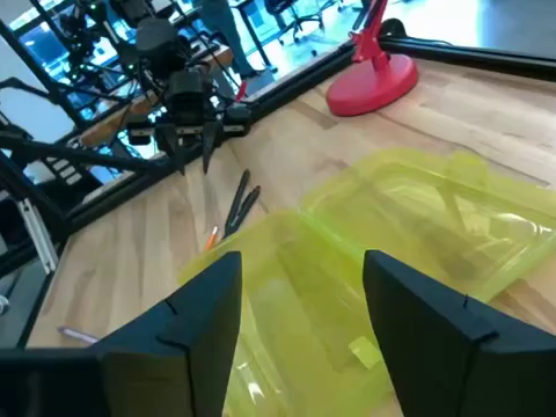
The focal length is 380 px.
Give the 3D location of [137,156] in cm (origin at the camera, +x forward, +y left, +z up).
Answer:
(75.5, 28.3, 10.3)

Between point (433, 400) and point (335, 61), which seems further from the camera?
point (335, 61)

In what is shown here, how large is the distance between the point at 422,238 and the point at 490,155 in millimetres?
123

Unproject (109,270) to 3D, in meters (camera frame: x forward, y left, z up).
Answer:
(0.559, 0.251, -0.092)

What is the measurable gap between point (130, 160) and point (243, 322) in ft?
1.695

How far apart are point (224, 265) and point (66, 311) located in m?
0.530

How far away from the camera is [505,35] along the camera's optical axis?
2418mm

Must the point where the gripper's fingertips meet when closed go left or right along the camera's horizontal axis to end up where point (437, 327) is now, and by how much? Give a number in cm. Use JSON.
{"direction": "right", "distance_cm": 1.9}

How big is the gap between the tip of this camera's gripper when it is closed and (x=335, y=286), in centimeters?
23.6

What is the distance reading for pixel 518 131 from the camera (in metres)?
0.387

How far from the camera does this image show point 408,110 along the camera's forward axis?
0.523 metres

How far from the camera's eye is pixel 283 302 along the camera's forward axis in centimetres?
34.8

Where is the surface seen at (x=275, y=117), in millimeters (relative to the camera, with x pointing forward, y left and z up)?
(734, 6, 176)

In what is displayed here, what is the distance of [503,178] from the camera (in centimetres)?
34.4

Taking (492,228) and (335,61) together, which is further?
(335,61)

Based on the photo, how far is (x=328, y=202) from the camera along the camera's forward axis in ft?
1.455

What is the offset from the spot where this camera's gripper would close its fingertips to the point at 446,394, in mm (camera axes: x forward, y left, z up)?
(-43, -20, -14)

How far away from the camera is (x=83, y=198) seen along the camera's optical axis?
826 millimetres

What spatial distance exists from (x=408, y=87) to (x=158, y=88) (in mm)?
375

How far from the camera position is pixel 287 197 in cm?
49.0

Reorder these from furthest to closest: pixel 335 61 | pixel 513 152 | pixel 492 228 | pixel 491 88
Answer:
pixel 335 61
pixel 491 88
pixel 513 152
pixel 492 228

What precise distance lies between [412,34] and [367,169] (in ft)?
1.251

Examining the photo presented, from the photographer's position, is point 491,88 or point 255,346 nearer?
point 255,346

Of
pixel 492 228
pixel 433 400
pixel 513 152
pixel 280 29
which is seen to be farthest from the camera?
pixel 280 29

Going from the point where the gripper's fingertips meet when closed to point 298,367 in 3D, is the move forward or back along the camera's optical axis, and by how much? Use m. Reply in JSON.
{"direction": "forward", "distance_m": 0.180}

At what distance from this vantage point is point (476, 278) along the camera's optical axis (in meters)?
0.280

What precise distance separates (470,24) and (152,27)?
290.9 cm
